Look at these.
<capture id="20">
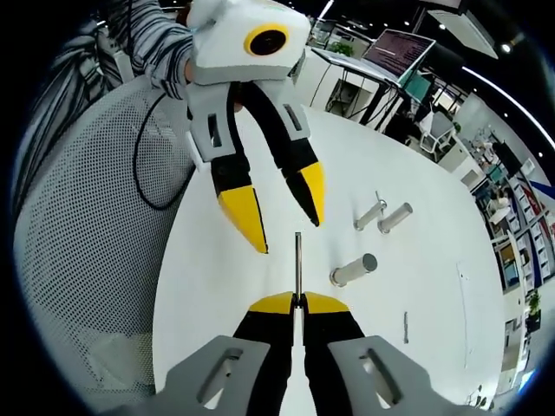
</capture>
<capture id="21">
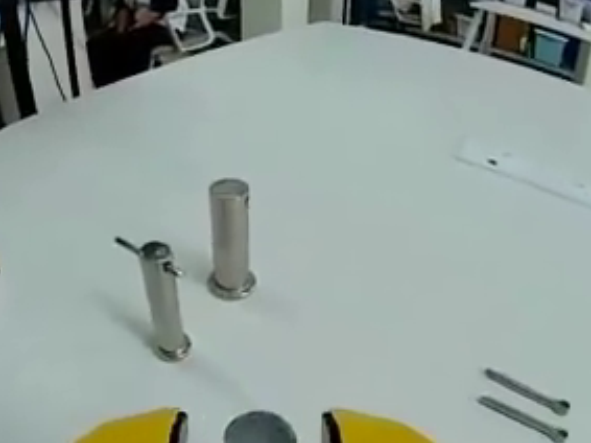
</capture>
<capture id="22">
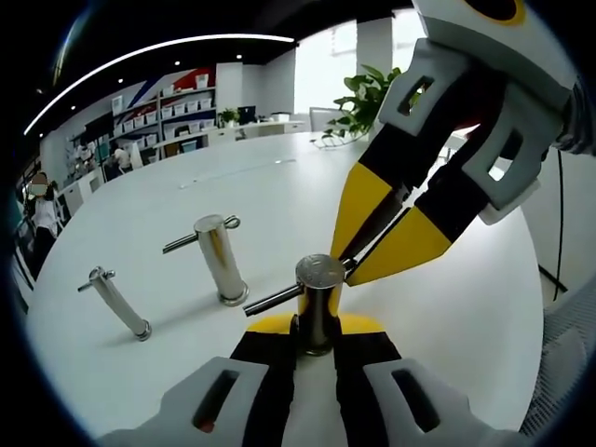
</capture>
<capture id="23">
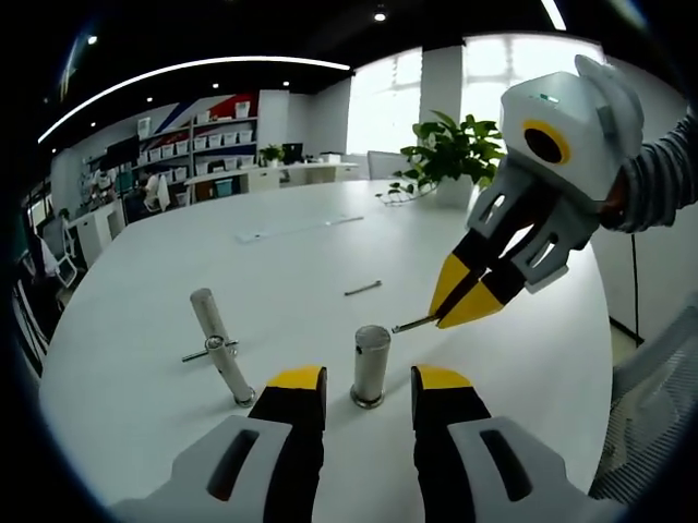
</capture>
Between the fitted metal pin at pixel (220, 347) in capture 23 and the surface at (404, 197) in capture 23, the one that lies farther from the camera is the surface at (404, 197) in capture 23.
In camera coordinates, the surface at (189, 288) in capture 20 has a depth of 6.3 in.
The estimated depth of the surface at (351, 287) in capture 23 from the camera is 11.1 in.
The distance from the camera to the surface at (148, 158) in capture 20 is 6.8 in.
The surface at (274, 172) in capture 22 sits 15.6 in from the camera.
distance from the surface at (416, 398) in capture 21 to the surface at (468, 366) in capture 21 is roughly 1.4 in
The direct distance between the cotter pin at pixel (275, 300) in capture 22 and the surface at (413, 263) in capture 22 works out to 2.1 in.
